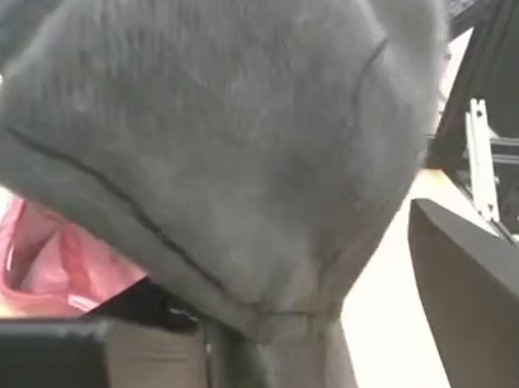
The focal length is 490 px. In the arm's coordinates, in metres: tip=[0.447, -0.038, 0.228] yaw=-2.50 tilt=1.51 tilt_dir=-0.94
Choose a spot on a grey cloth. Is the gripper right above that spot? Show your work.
Grey cloth: pixel (205, 26)
Going straight down, the gripper lands at: (342, 222)
Gap right in the image: about -0.029 m
Gap up in the image: about -0.024 m (as if seen from straight overhead; perspective puts the point's pixel above the landing spot)
Image right, in the arm's axes = (cos(yaw), sin(yaw)) = (cos(-2.50), sin(-2.50)) = (-0.801, -0.598)
Image up, in the arm's axes = (-sin(yaw), cos(yaw)) = (0.598, -0.801)
Move = gap right * image right + gap up * image up = -0.029 * (-0.801, -0.598) + (-0.024) * (0.598, -0.801) = (0.009, 0.037) m
Goal = tip + move = (0.447, -0.038) + (0.009, 0.037) = (0.456, -0.001) m
Length of the move = sqrt(0.009^2 + 0.037^2) = 0.038 m
Lined up (within 0.02 m)? 0.038 >= 0.02, so no
